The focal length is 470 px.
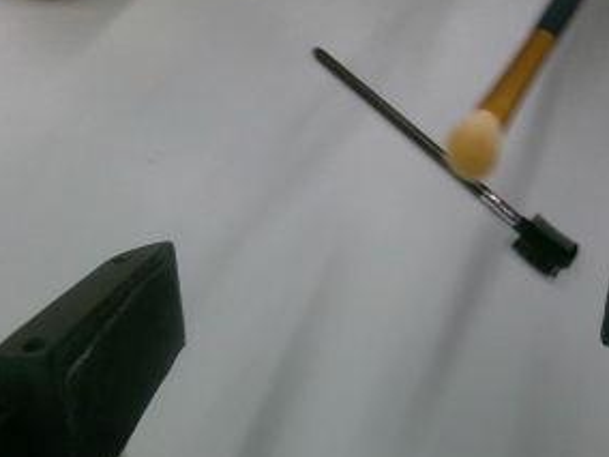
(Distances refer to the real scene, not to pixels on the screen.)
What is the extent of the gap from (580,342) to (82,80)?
9.95 inches

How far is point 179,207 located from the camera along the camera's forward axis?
20.3cm

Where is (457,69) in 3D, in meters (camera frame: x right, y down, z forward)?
(0.083, -0.086, 0.244)

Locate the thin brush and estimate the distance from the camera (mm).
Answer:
(389, 112), 226 mm

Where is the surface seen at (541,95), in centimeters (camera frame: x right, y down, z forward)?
(12.8, -7.2, 24.0)

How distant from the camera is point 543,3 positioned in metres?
0.27

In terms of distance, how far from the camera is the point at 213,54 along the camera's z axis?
24.0 centimetres

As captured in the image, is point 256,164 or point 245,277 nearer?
point 245,277

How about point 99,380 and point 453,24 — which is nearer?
point 99,380

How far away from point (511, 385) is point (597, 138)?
0.14 metres

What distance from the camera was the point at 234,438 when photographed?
0.17 m

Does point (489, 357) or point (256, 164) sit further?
point (256, 164)

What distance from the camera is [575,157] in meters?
0.22

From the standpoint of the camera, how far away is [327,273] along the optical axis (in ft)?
0.63

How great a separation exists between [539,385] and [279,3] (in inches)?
9.04

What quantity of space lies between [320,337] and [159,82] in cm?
14.4

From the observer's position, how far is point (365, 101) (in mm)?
232

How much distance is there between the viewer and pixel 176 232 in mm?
198
